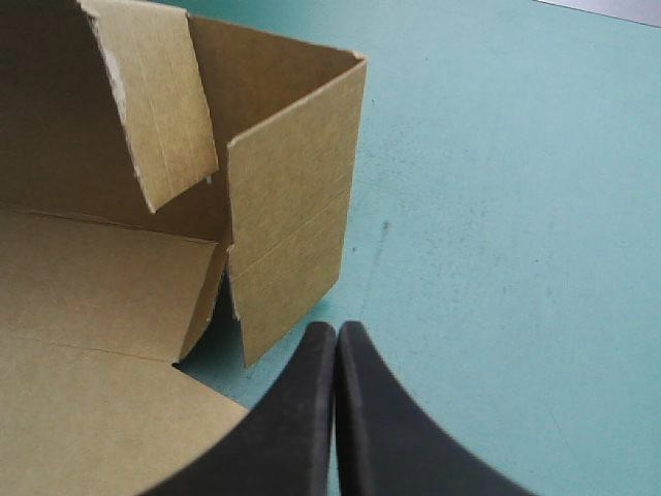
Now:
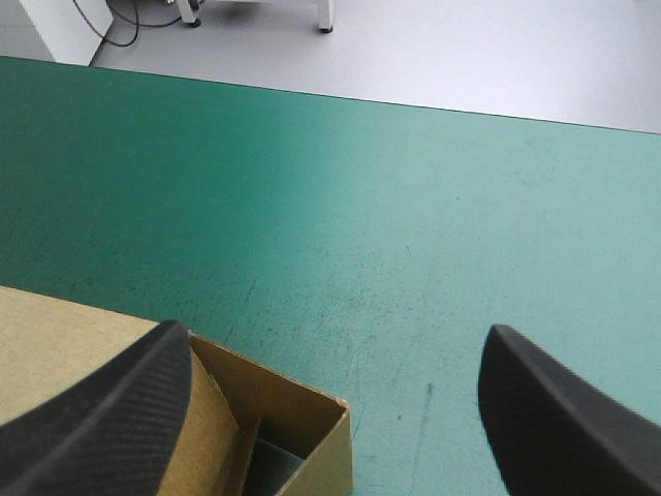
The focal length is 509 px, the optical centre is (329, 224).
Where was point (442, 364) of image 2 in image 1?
[400, 205]
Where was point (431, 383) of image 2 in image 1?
[387, 221]
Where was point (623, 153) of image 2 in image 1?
[589, 33]
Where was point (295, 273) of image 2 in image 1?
hidden
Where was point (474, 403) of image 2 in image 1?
[428, 240]
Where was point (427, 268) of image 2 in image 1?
[391, 120]
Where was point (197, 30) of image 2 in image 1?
out of view
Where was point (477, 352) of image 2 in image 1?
[434, 197]
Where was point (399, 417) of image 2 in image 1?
[353, 249]
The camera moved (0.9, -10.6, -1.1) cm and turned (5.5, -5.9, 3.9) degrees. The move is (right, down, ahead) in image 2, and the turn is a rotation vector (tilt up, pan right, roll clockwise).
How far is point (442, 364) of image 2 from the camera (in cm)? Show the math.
Match in image 1: (400, 205)
Lens distortion: small
Without the rotation = (400, 205) rotated by (-5.5, 5.9, -3.9) degrees = (455, 247)
Parallax in y = 247 - 364 = -117 px
Pixels from centre = 247 - 224 = 23 px
Depth = (focal length · move down - pixels from centre · move ahead) / parallax = (509 · (-10.6) - 23 · (-1.1)) / (-117) = (-5395.4 - (-25.3)) / (-117) = -5370.1 / (-117) = 45.9 cm
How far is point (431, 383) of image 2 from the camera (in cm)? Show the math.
Match in image 1: (387, 221)
Lens distortion: small
Without the rotation = (387, 221) rotated by (-5.5, 5.9, -3.9) degrees = (443, 265)
Parallax in y = 265 - 383 = -118 px
Pixels from centre = 265 - 224 = 41 px
Depth = (focal length · move down - pixels from centre · move ahead) / parallax = (509 · (-10.6) - 41 · (-1.1)) / (-118) = (-5395.4 - (-45.1)) / (-118) = -5350.3 / (-118) = 45.3 cm
